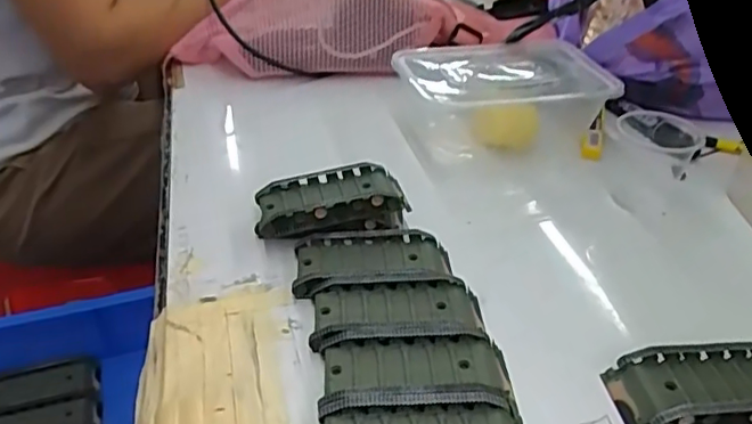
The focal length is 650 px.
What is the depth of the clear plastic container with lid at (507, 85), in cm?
55.9
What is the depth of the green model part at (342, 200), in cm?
43.9
